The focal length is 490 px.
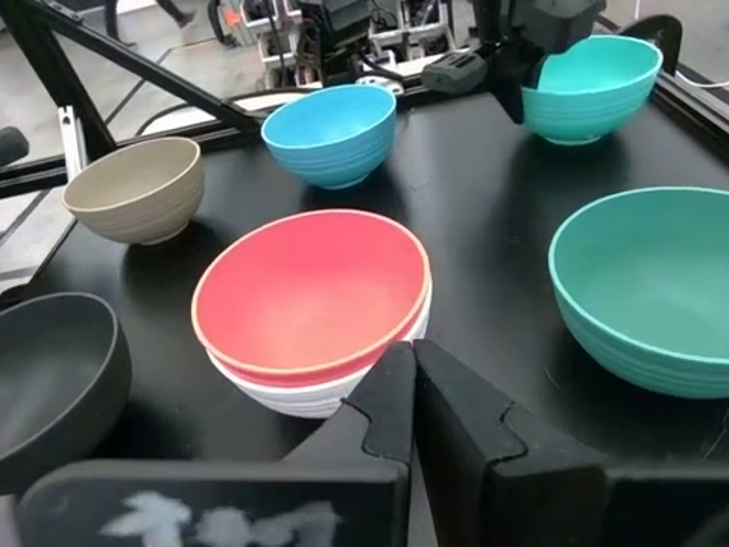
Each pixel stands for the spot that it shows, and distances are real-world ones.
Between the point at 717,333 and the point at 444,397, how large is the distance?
31.5 cm

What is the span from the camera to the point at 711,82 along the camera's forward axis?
98.62 inches

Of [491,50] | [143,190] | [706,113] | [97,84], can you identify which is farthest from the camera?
[97,84]

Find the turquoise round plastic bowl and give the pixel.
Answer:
(590, 84)

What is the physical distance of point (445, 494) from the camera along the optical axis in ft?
0.254

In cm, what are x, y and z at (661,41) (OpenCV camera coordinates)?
(39.6, -30.9, 65.4)

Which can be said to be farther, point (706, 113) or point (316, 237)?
point (706, 113)

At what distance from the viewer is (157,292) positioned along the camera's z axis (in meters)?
0.489

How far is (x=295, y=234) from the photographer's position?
1.198ft

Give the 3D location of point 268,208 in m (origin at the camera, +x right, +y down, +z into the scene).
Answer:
(-0.112, -0.075, 0.570)

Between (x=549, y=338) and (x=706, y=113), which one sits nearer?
(x=549, y=338)

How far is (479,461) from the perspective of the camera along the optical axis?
61 millimetres

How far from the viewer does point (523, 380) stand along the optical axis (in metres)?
0.330

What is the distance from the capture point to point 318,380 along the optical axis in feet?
0.802

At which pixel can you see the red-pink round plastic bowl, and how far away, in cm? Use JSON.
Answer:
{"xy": [307, 297], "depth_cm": 37.6}

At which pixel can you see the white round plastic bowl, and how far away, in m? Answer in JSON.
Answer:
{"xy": [307, 397], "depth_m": 0.256}

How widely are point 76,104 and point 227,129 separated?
20.2 centimetres

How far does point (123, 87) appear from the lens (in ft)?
12.097

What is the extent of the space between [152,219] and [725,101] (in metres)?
2.794

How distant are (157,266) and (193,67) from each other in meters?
3.689
